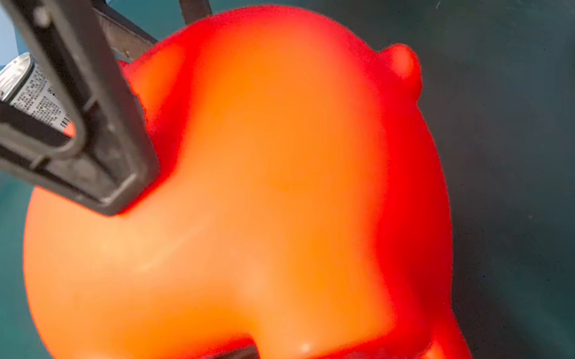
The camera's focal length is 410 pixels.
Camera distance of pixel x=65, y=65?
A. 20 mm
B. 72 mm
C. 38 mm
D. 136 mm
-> B. 72 mm
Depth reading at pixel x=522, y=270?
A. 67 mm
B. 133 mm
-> B. 133 mm
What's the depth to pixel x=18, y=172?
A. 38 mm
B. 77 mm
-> B. 77 mm
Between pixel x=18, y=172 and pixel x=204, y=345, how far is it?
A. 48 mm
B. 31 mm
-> A. 48 mm
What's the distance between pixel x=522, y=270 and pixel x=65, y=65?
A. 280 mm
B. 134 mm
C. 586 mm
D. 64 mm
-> B. 134 mm
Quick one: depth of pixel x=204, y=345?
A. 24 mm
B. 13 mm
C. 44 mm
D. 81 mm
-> D. 81 mm
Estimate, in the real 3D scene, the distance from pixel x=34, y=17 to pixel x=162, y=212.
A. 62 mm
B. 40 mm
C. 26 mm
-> B. 40 mm
